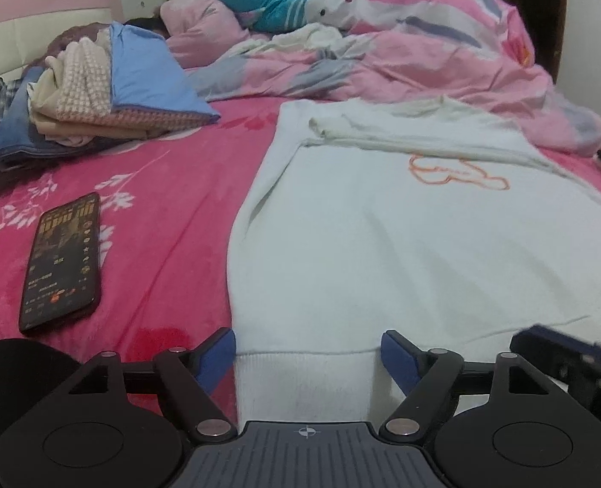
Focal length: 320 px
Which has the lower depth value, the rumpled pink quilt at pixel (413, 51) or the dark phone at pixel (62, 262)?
dark phone
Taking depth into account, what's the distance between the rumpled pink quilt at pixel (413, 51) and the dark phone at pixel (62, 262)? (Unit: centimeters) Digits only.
76.0
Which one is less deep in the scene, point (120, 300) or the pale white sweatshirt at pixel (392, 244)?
point (120, 300)
